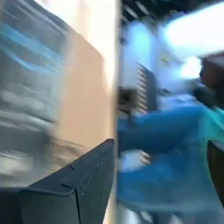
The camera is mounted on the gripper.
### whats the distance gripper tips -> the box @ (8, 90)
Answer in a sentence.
The straight-line distance between the gripper tips and the box @ (8, 90) is 0.207 m.

